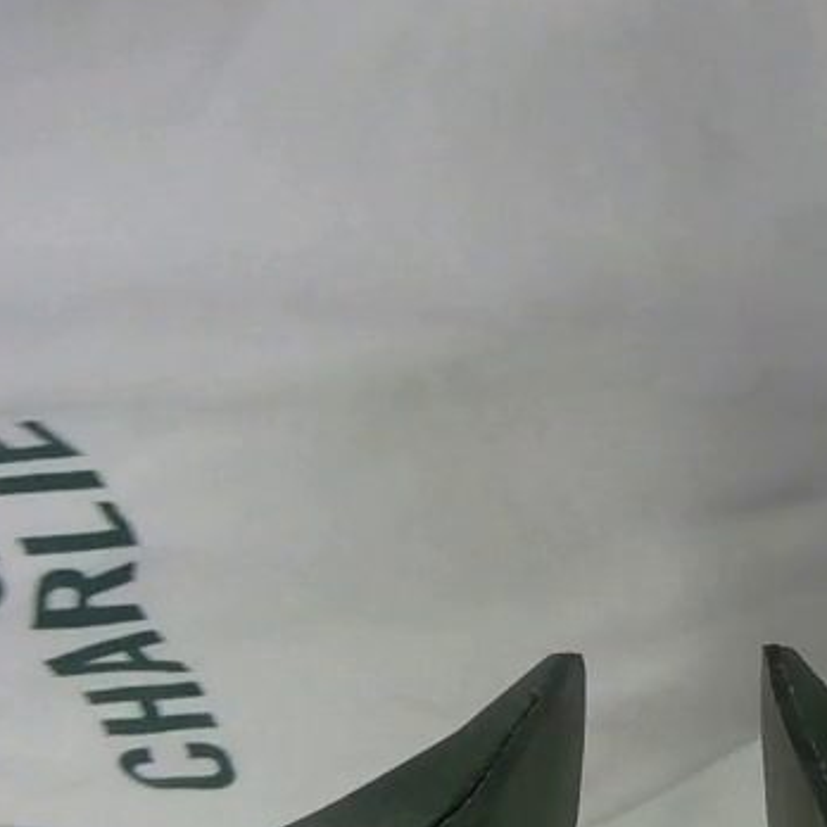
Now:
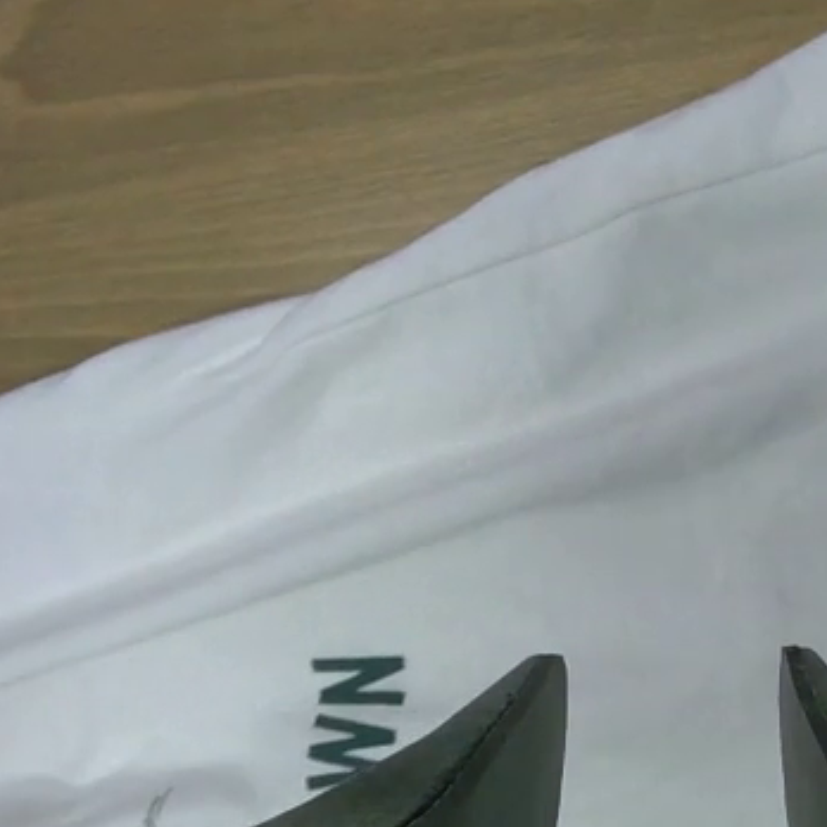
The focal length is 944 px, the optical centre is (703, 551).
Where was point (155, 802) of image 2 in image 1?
out of view
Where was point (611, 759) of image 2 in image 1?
[250, 274]
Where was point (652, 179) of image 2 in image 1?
out of view
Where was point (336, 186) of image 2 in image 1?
out of view
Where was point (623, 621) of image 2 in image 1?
[174, 15]
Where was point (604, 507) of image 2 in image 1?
out of view
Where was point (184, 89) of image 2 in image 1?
out of view
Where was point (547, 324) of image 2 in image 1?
out of view
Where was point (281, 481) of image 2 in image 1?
out of view
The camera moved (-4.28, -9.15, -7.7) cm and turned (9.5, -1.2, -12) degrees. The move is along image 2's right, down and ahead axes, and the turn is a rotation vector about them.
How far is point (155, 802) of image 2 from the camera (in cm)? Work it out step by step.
Same point in image 1: out of view, so can't triangulate
Estimated depth ≈ 29.7 cm
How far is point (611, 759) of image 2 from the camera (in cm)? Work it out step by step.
Same point in image 1: (250, 274)
Lens distortion: small
Without the rotation = (250, 274) rotated by (-9.5, 1.2, 12) degrees = (340, 358)
Parallax in y = 358 − 759 = -401 px
Pixels from centre = 358 − 551 = -193 px
Depth = (focal length × move down − pixels from centre × move ahead) / parallax = (944 × (-9.15) − (-193) × (-7.7)) / (-401) = (-8637.6 − 1486.1) / (-401) = -10123.7 / (-401) = 25.2 cm
